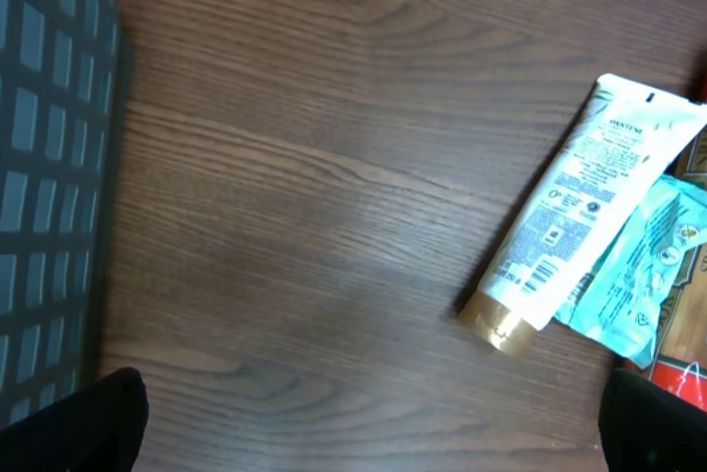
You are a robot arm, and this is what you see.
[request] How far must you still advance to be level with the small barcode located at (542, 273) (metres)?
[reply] around 0.16 metres
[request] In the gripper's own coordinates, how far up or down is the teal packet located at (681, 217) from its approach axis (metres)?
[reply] 0.04 metres down
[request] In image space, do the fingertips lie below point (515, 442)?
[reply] no
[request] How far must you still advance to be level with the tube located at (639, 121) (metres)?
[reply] around 0.22 metres
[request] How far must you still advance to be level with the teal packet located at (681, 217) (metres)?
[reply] around 0.19 metres
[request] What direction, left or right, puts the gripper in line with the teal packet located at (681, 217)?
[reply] right
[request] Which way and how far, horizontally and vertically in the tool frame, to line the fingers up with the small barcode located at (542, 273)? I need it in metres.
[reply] 0.11 metres to the right, 0.07 metres down
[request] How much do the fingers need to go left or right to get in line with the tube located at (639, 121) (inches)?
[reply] 7 inches to the right
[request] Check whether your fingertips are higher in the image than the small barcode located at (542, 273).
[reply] no
